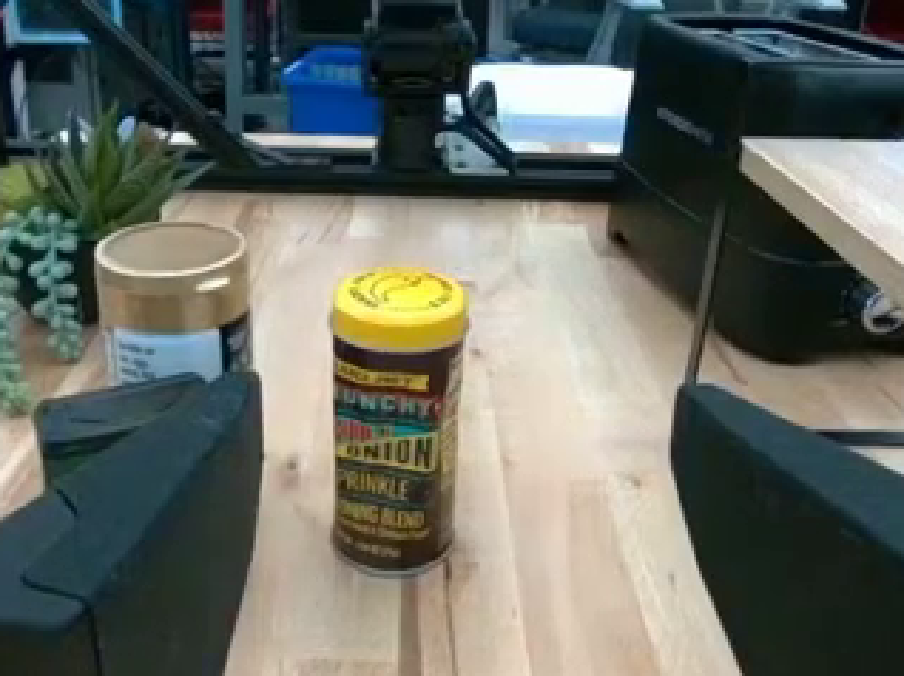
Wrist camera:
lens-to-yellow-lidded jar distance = 33 centimeters
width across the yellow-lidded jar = 4 centimeters
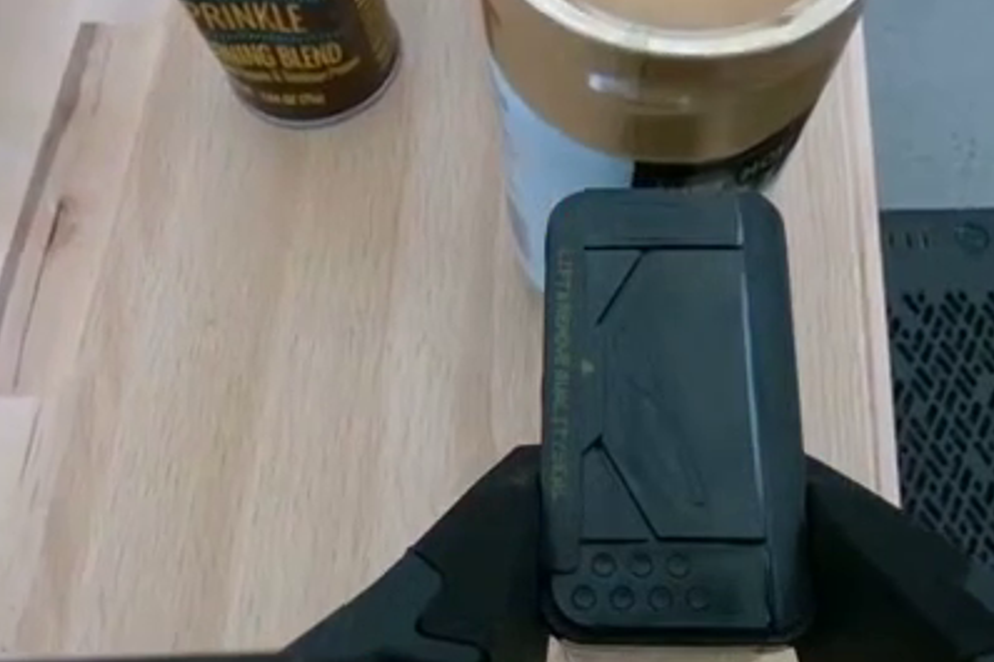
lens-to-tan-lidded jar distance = 10 centimeters
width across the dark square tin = 3 centimeters
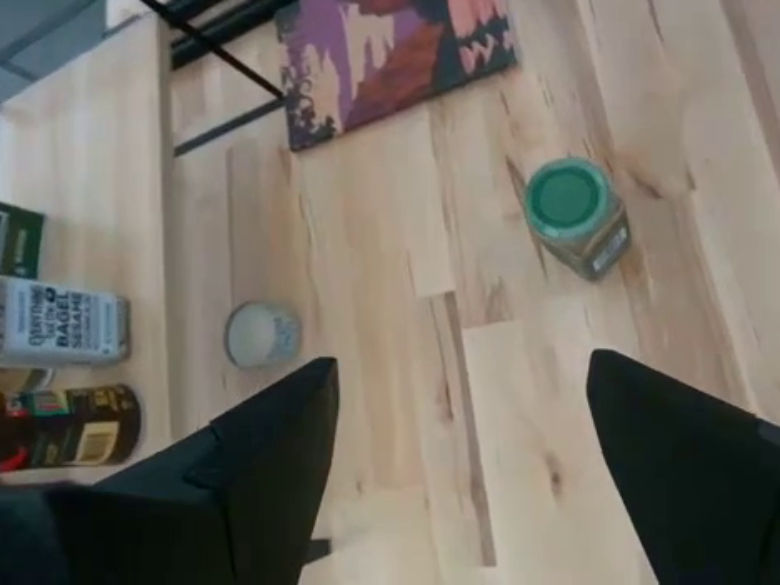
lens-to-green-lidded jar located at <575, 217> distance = 27 centimeters
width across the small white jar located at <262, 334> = 7 centimeters
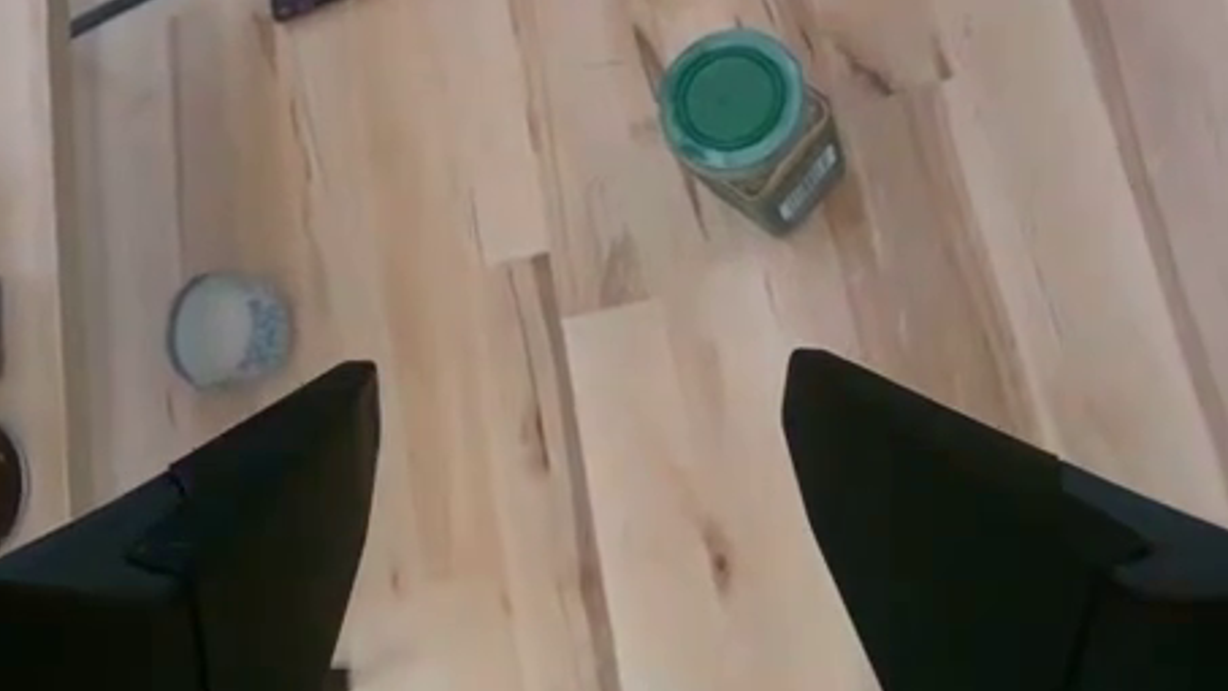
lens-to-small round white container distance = 43 centimeters
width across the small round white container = 7 centimeters
